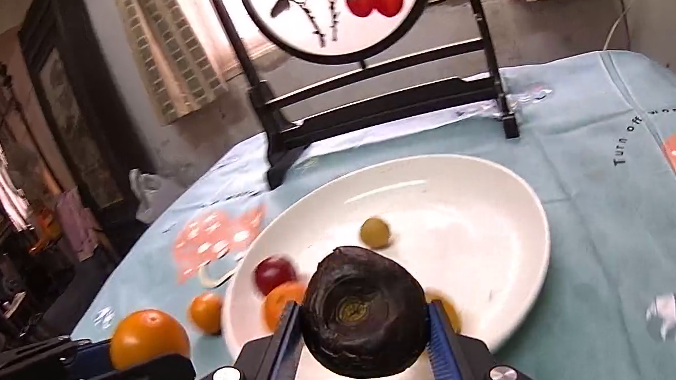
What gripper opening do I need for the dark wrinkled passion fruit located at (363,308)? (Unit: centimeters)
4.1
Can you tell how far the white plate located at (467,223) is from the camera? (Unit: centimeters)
28.0
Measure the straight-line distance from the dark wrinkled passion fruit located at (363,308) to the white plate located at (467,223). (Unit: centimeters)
19.2
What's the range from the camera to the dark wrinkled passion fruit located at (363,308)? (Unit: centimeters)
11.0
